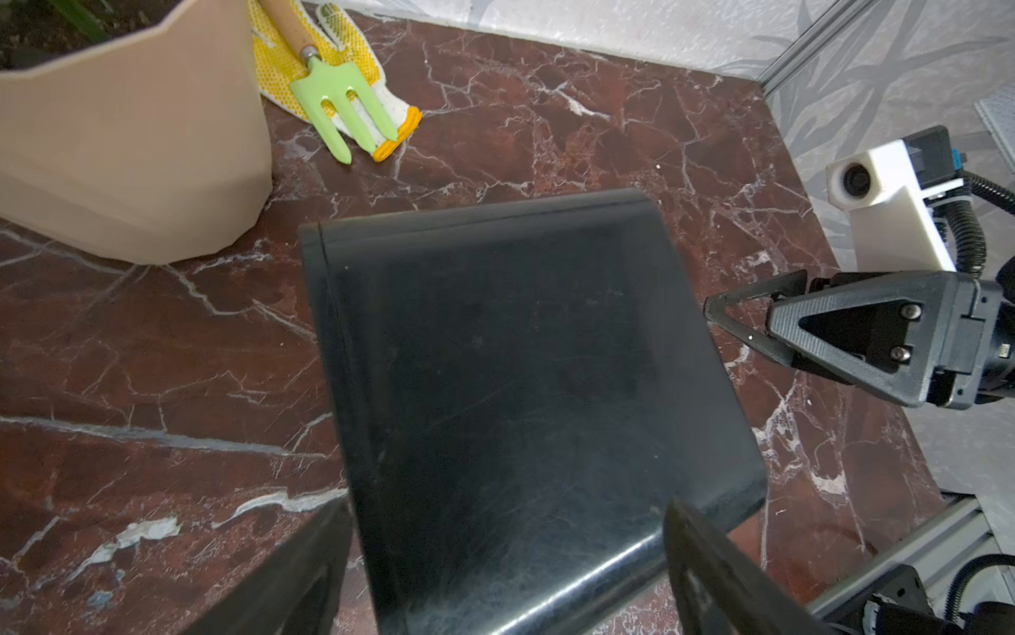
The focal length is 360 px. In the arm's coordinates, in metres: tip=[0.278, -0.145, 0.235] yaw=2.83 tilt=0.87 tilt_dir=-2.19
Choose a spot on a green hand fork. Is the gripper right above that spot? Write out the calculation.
Green hand fork: pixel (329, 82)
Going straight down, the gripper lands at: (470, 501)
Gap right in the image: about -0.112 m
Gap up in the image: about 0.340 m
Image right, in the arm's axes = (cos(yaw), sin(yaw)) = (cos(2.83), sin(2.83)) = (-0.952, 0.307)
Image up, in the arm's axes = (-sin(yaw), cos(yaw)) = (-0.307, -0.952)
Move = gap right * image right + gap up * image up = -0.112 * (-0.952, 0.307) + 0.340 * (-0.307, -0.952) = (0.002, -0.358) m
New position = tip + move = (0.278, -0.145) + (0.002, -0.358) = (0.280, -0.503) m
Length of the move = sqrt(0.002^2 + (-0.358)^2) = 0.358 m
Lined up (within 0.02 m)? 0.358 >= 0.02, so no
